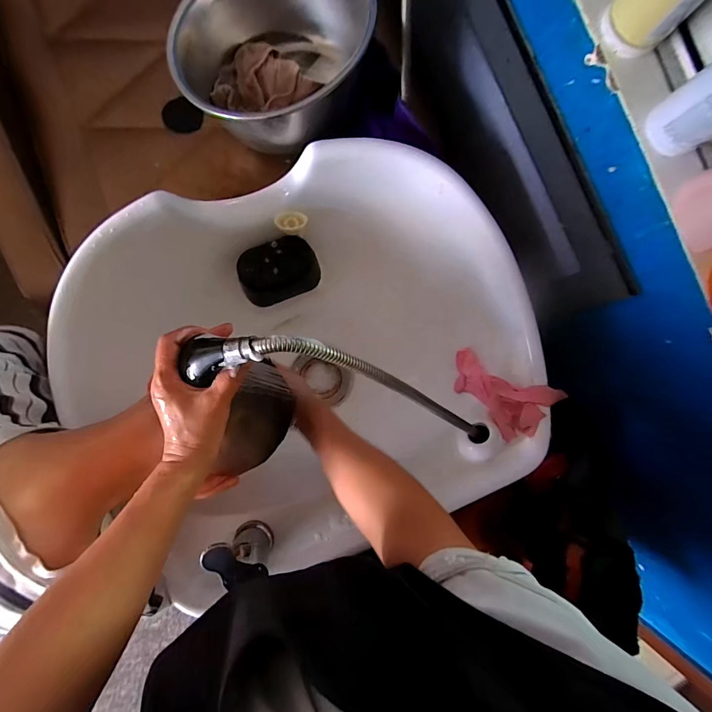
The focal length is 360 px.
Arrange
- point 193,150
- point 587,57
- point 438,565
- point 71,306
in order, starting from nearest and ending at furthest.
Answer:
1. point 438,565
2. point 587,57
3. point 71,306
4. point 193,150

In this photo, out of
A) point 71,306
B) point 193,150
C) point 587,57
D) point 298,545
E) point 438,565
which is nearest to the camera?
point 438,565

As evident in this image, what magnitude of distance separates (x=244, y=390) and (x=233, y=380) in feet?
0.219

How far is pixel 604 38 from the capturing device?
0.357m

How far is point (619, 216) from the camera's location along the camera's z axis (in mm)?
418

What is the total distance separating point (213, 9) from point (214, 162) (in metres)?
0.190

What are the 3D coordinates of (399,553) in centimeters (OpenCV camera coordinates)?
(4.0, 18.1, 33.1)

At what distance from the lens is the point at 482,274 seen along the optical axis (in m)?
0.508

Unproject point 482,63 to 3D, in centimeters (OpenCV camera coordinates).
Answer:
(17.0, -39.2, 48.4)

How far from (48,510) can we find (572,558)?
66.3cm

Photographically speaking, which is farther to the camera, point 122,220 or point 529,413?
point 529,413

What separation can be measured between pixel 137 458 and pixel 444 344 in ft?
1.420

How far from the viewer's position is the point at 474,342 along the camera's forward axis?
21.26 inches

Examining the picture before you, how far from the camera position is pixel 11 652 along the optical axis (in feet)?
0.732

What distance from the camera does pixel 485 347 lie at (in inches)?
20.89

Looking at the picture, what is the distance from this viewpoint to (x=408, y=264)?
0.570 metres

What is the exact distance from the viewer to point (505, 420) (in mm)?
516

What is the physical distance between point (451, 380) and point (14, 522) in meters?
0.532

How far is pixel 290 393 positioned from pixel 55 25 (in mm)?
733

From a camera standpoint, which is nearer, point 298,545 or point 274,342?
point 274,342

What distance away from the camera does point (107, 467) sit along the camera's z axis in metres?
0.361

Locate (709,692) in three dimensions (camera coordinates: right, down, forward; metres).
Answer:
(0.653, 0.622, 0.668)

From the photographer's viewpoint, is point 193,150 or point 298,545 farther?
point 193,150
